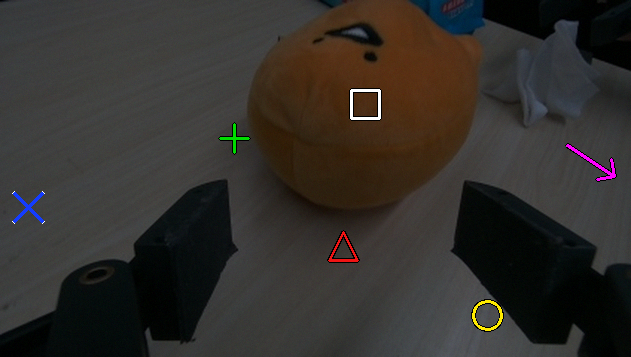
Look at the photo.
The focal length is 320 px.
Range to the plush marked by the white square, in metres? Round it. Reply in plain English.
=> In camera coordinates, the plush marked by the white square has a depth of 0.14 meters.
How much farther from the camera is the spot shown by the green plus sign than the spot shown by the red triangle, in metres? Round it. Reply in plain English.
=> The depth of the spot shown by the green plus sign exceeds that of the spot shown by the red triangle by 0.05 meters.
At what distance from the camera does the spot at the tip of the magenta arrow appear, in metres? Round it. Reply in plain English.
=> The spot at the tip of the magenta arrow is at a depth of 0.26 meters.
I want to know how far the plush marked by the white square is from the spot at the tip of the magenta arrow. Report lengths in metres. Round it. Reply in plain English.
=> A straight line from the plush marked by the white square to the spot at the tip of the magenta arrow would be 0.26 meters long.
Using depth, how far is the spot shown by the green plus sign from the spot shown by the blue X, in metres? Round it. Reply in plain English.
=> The Euclidean distance from the spot shown by the green plus sign to the spot shown by the blue X measures 0.13 meters.
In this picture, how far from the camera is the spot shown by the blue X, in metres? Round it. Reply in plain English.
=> By my estimate, the spot shown by the blue X is 0.18 meters from the camera.
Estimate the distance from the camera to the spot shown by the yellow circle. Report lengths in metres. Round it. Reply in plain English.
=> By my estimate, the spot shown by the yellow circle is 0.17 meters from the camera.
